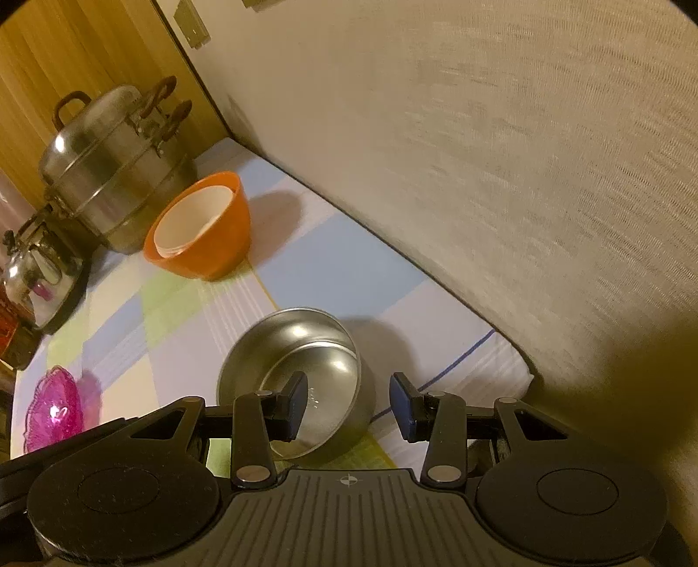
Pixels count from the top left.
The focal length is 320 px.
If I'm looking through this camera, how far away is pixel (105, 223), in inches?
Looks like 17.5 in.
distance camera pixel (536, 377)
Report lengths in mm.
Roughly 224 mm from the viewpoint.
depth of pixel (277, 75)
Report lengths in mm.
266 mm or so.
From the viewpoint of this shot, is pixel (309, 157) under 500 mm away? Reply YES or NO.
YES
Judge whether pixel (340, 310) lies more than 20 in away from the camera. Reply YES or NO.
NO
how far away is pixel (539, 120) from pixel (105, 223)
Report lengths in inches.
They're about 24.0 in apart.
